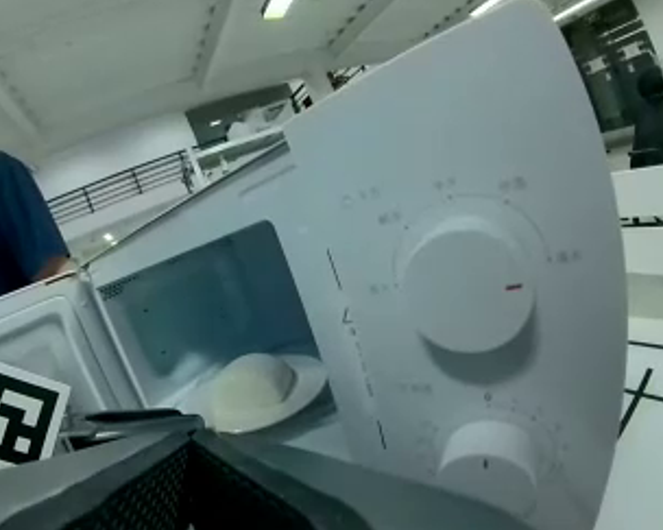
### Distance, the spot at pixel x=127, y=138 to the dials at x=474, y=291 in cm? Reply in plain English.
I get 449.4 centimeters.

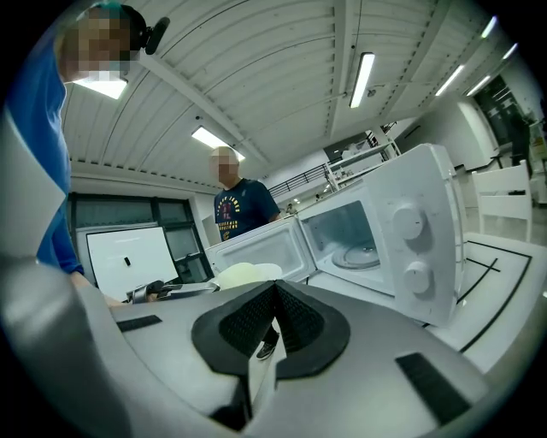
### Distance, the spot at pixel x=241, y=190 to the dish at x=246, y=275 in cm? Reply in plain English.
I get 64.7 centimeters.

